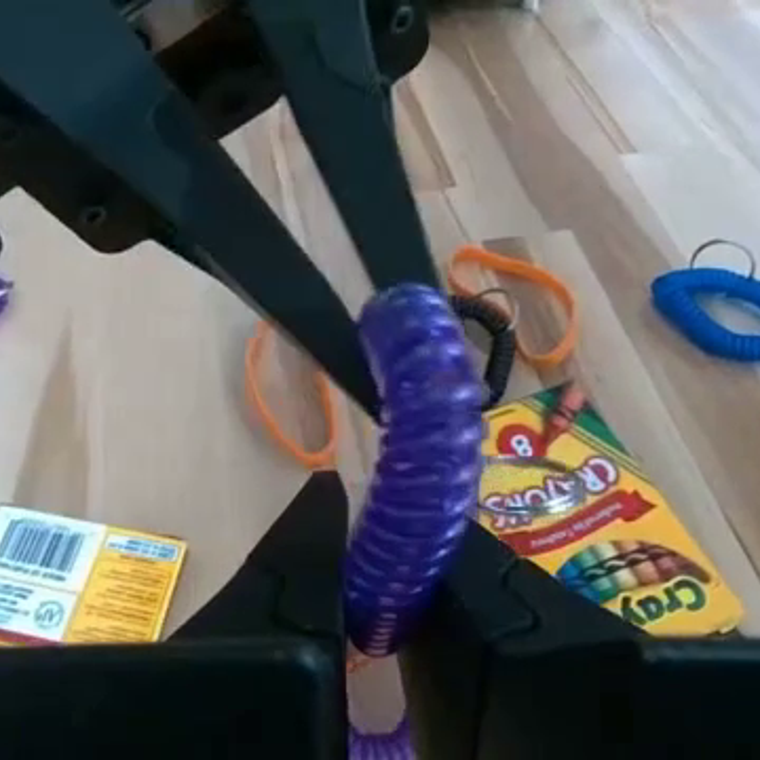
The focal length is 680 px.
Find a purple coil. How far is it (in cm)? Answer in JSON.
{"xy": [414, 518], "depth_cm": 7.0}
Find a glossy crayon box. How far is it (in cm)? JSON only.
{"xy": [617, 547], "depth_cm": 22.5}
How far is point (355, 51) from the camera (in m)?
0.092
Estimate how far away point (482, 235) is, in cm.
32.5
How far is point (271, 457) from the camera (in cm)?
26.2
